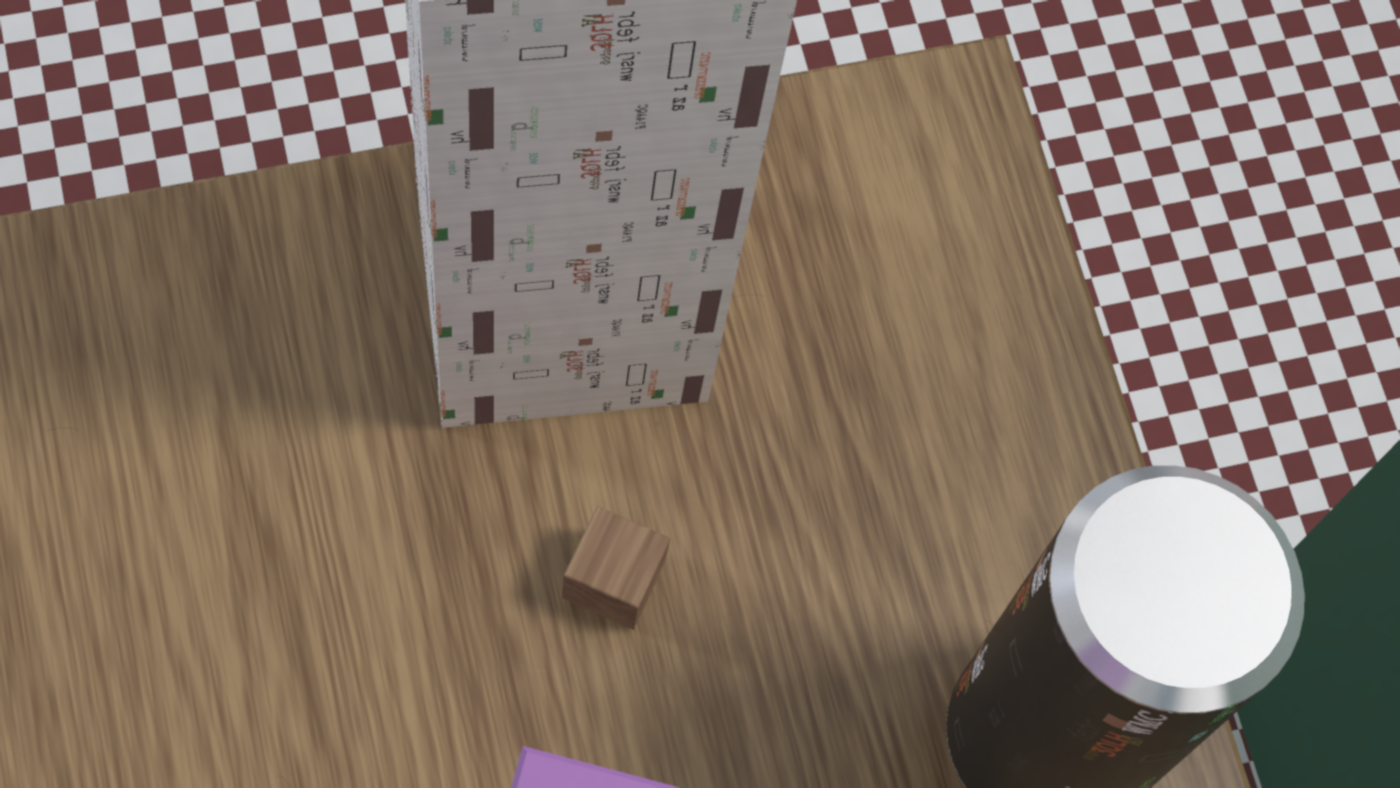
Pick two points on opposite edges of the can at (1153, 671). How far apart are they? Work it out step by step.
Real size ~ 5.2 cm
Edge pixels: (1022, 583), (1226, 720)
Apparent size = sqrt((1226 - 1022)**2 + (720 - 583)**2) = 246 px
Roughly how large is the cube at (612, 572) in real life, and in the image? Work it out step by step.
Real size ~ 2.5 cm
Edge pixels: (595, 612), (634, 523)
Apparent size = sqrt((634 - 595)**2 + (612 - 523)**2) = 97 px
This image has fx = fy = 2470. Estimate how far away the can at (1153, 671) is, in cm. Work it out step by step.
Distance = focal length * real size / apparent size = 2470 * 5.2 / 246 = 52.2 cm
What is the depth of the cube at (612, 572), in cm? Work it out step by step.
Distance = focal length * real size / apparent size = 2470 * 2.5 / 97 = 63.7 cm
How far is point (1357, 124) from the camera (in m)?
1.737
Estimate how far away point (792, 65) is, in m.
1.719
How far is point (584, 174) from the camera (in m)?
0.519
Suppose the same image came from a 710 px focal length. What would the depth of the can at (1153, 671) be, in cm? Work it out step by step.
Distance = focal length * real size / apparent size = 710 * 5.2 / 246 = 15.0 cm
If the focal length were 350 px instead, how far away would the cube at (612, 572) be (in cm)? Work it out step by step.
Distance = focal length * real size / apparent size = 350 * 2.5 / 97 = 9.0 cm
